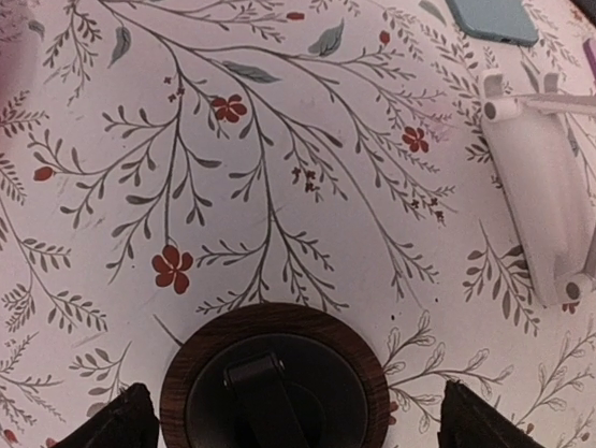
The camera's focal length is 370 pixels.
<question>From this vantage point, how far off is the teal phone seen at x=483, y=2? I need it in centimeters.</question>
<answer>19.5 cm from the camera.</answer>
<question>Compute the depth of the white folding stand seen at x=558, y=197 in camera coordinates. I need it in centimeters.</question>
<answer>Somewhere near 17.1 cm.</answer>
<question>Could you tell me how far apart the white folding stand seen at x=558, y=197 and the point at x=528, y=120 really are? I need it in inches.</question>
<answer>I get 1.8 in.</answer>
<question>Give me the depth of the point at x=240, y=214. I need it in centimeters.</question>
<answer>15.1 cm or so.</answer>
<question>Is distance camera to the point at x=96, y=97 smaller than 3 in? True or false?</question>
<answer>false</answer>
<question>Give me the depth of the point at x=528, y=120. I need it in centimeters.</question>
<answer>17.1 cm.</answer>
